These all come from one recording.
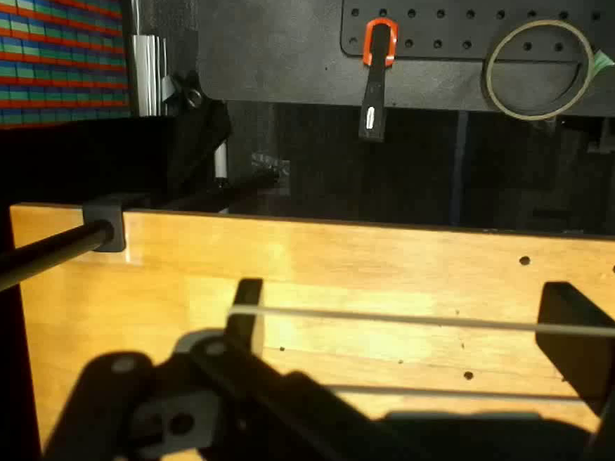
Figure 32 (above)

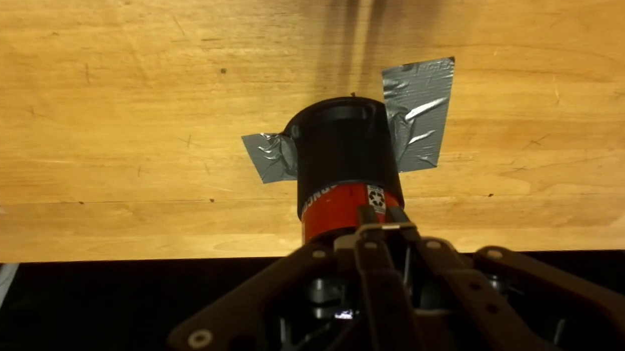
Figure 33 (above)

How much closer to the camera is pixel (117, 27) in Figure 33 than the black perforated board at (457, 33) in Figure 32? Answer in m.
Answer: 0.317 meters
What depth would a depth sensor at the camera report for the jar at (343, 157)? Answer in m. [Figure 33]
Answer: 0.262 meters
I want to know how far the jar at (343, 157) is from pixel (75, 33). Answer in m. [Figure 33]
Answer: 0.187 meters
